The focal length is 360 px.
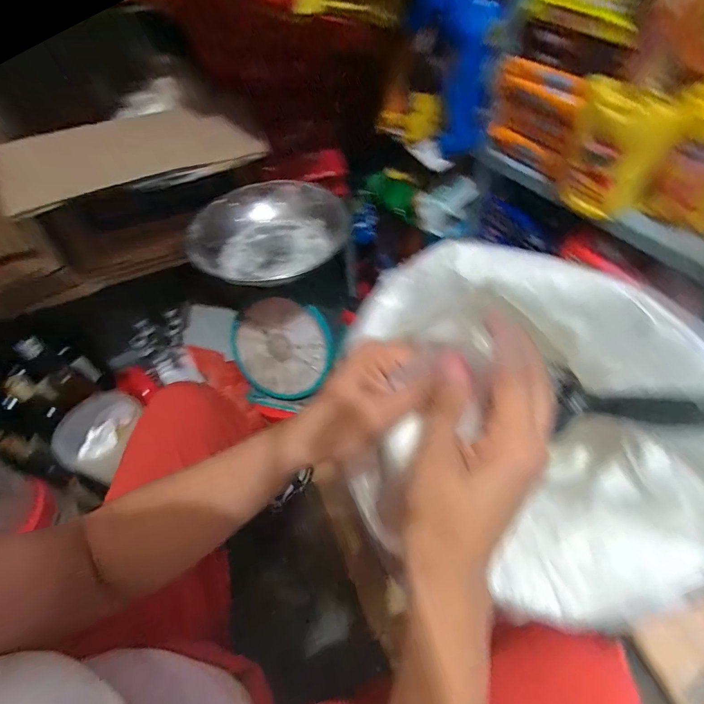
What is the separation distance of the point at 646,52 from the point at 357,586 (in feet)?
2.867

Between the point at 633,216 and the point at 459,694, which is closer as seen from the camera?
the point at 459,694

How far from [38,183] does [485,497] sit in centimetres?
103.4

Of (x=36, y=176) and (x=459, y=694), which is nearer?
(x=459, y=694)

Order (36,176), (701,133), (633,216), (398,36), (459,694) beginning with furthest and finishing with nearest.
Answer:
(36,176), (398,36), (633,216), (701,133), (459,694)

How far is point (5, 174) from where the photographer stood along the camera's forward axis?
73.0cm

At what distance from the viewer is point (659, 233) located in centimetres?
37.3

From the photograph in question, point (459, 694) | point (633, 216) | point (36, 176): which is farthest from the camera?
point (36, 176)

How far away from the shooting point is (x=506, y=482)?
15.8 cm

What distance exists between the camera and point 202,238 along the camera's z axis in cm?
66.7

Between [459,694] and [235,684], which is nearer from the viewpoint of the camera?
[459,694]

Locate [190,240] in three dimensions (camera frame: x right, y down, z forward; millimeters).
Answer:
(-304, -209, 673)

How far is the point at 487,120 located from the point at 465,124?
4.9 centimetres

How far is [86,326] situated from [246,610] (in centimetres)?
78.2

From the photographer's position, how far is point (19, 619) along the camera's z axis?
0.740 feet

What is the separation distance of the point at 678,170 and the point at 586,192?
0.073 metres

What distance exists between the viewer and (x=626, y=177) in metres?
0.369

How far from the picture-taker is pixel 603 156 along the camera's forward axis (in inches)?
14.41

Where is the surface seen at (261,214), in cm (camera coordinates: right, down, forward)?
(-15.9, -24.1, 63.1)

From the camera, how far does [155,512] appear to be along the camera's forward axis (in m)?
0.246

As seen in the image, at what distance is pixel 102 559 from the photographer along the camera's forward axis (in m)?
0.243

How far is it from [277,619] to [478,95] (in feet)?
3.096

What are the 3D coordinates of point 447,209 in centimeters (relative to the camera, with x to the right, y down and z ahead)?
(15.5, -23.3, 59.0)
